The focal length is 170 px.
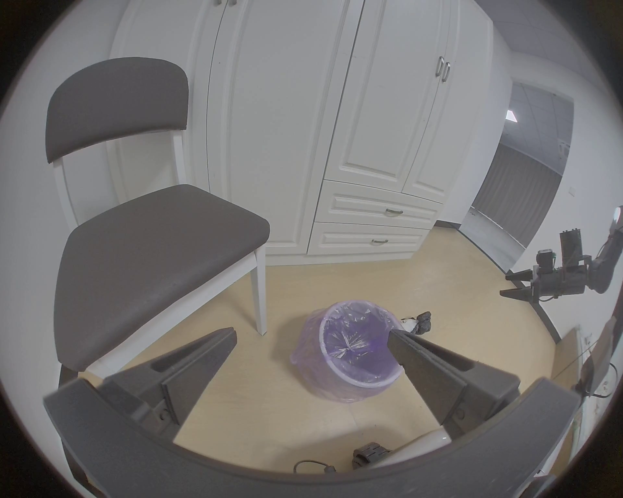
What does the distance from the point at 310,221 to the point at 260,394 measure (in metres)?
0.65

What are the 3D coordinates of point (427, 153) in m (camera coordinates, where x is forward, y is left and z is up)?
(0.603, -0.530, 0.439)

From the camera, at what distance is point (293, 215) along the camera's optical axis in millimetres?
661

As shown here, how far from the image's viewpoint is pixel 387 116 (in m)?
0.48

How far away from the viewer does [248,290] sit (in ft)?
2.24

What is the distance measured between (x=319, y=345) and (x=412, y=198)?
0.79 metres

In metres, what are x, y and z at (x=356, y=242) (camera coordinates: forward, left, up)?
(0.846, -0.234, 0.037)

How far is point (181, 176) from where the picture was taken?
1.301ft

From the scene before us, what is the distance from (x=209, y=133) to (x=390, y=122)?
0.62 metres

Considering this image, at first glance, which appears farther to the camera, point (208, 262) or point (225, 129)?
point (225, 129)

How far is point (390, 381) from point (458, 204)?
238.4cm

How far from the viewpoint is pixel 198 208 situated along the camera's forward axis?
0.30 m

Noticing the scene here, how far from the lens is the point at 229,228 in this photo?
266 mm

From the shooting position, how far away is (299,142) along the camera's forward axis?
19.14 inches

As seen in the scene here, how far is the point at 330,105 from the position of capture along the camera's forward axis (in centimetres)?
42.7

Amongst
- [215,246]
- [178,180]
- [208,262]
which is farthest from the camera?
[178,180]

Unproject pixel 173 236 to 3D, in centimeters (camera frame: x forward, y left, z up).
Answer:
(22.2, 22.1, 2.1)

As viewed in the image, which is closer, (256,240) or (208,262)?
(208,262)

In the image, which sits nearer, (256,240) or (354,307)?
(256,240)

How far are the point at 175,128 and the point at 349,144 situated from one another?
1.795 ft

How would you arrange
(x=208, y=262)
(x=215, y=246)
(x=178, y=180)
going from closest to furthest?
1. (x=208, y=262)
2. (x=215, y=246)
3. (x=178, y=180)

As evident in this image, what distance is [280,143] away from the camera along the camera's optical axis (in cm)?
47.5

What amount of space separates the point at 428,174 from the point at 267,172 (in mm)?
747
